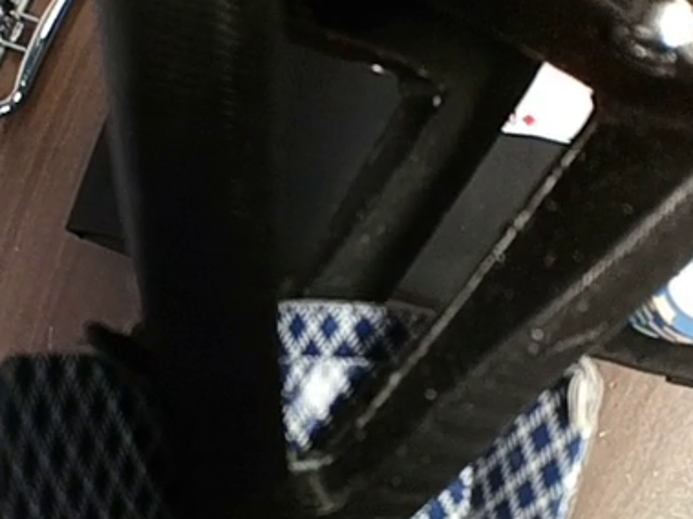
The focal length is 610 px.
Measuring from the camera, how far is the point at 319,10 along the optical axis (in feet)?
0.254

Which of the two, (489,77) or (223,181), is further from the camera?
(489,77)

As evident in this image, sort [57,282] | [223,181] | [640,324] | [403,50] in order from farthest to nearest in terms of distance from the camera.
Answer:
[57,282] > [640,324] > [403,50] > [223,181]

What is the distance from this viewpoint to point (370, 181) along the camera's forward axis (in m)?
0.093

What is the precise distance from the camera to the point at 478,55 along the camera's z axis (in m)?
0.086

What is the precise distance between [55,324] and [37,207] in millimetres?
61

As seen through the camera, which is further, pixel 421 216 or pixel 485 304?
pixel 421 216

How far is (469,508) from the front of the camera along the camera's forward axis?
5.9 centimetres

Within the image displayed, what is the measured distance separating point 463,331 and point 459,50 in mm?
48

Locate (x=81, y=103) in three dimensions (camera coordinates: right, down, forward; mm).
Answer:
(-131, -80, 282)

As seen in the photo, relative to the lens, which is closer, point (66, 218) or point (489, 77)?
point (489, 77)

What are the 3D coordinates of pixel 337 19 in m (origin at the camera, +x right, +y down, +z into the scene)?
(-0.001, -0.032, 0.078)

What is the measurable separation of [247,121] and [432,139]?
0.057 m

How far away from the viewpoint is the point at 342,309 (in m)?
0.063

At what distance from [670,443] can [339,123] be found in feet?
0.566

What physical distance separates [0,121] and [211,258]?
32.3 centimetres

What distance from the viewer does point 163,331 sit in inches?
1.64

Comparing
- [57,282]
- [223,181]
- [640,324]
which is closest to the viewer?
[223,181]

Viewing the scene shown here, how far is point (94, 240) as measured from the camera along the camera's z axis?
0.252 metres

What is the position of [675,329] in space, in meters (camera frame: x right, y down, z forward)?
(0.098, 0.019, 0.165)

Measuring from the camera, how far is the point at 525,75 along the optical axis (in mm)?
90

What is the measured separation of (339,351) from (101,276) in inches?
8.92

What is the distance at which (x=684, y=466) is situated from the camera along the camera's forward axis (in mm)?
191
